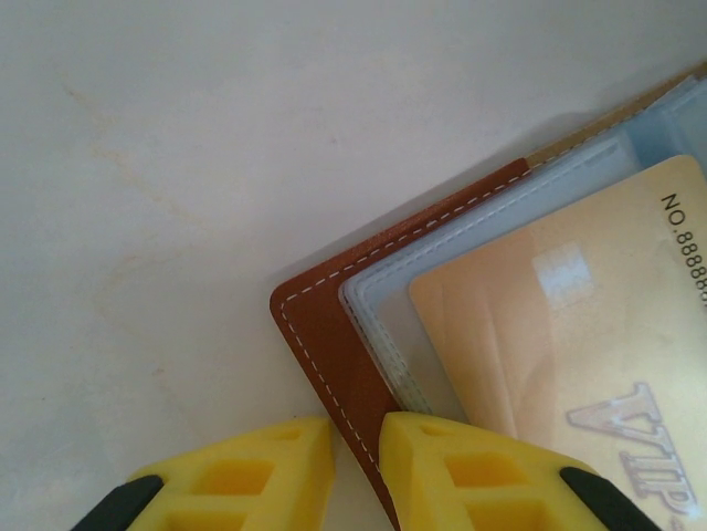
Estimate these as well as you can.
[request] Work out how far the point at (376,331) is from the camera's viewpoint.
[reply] Approx. 8.0 centimeters.
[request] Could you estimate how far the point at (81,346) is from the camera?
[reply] Approx. 8.2 centimeters.
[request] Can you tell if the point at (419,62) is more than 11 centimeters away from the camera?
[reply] No.
